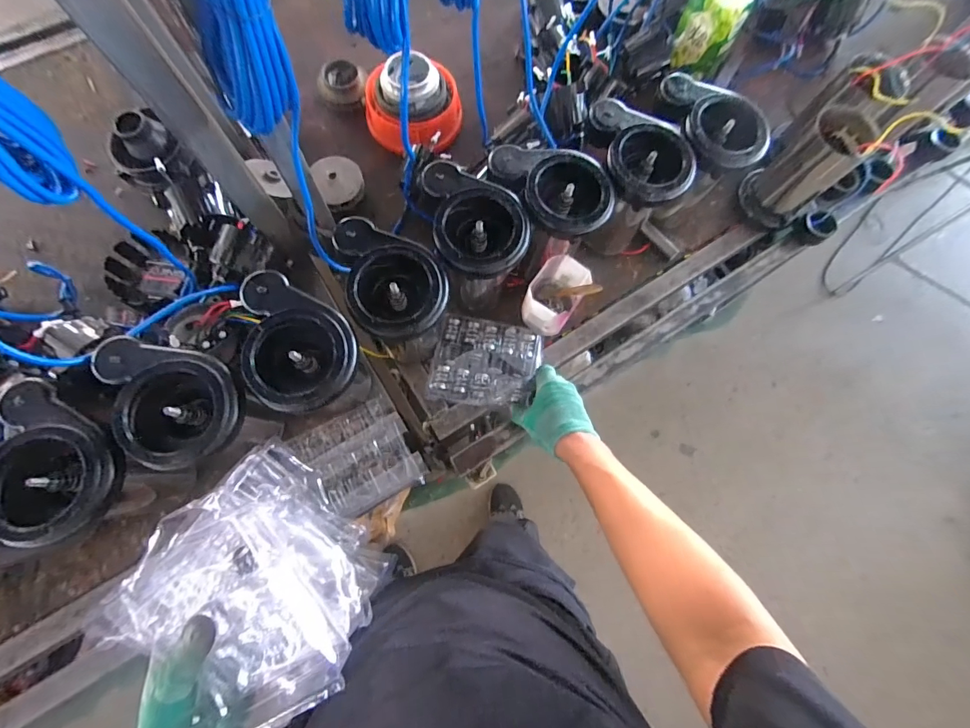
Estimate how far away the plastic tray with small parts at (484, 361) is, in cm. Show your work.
Edges: (433, 353), (535, 374)
Real size ≈ 15.7 cm
Size in pixels = √((535 - 433)² + (374 - 353)²) = 104 px
Focal length ≈ 410 px
Distance = focal length × real size / size in pixels = 410 × 15.7 / 104 = 61.9 cm
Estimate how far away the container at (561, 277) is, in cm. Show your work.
Edges: (577, 260), (529, 328)
Real size ≈ 12.9 cm
Size in pixels = √((577 - 529)² + (328 - 260)²) = 83 px
Distance = focal length × real size / size in pixels = 410 × 12.9 / 83 = 63.7 cm
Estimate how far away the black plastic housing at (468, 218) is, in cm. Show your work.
Edges: (458, 166), (458, 272)
Real size ≈ 13.7 cm
Size in pixels = 272 - 166 = 106 px
Distance = focal length × real size / size in pixels = 410 × 13.7 / 106 = 53.0 cm
